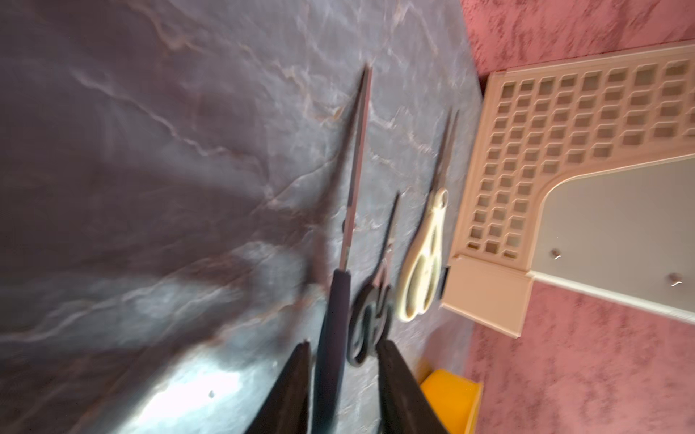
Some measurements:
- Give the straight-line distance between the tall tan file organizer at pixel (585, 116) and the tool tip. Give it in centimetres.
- 37.2 cm.
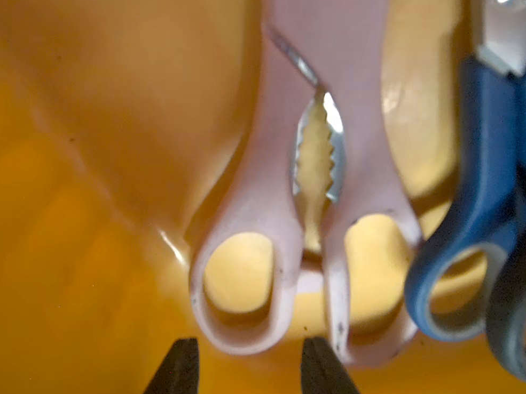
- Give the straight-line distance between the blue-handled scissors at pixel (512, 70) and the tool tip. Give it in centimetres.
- 9.4 cm.
